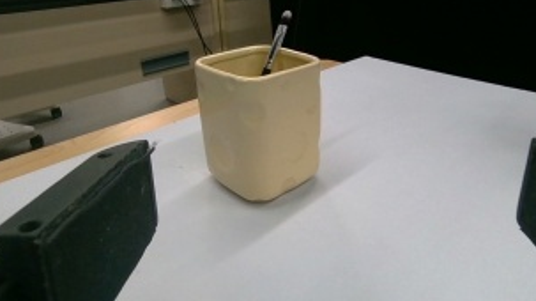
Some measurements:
1. Need to know how long the cup is before moving on.
(a) 14 cm
(b) 27 cm
a
2. Tell me the distance from the viewpoint to the pen.
(a) 58 cm
(b) 34 cm
(c) 98 cm
(d) 20 cm
b
3. How wide is the cup, so I know how far to open the claw?
(a) 10 cm
(b) 6 cm
a
4. Could you estimate how far the cup is from the camera?
(a) 28 cm
(b) 7 cm
(c) 14 cm
(d) 56 cm
a
